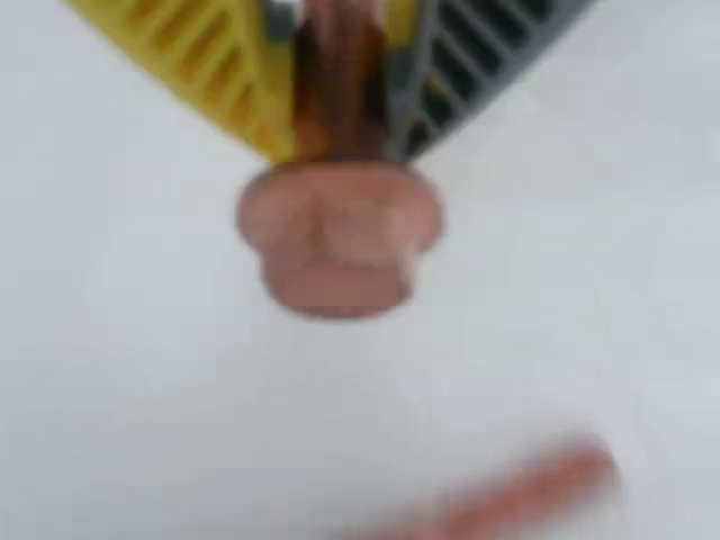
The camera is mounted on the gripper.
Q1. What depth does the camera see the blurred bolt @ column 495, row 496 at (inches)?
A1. 8.3 inches.

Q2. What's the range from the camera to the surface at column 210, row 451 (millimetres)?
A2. 199 millimetres.

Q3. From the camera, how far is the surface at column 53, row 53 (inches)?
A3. 6.9 inches.

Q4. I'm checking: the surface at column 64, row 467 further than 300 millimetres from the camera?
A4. Nope.

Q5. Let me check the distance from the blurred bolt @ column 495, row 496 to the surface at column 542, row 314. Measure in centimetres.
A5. 7.8 centimetres.

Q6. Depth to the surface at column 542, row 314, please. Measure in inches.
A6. 7.9 inches.

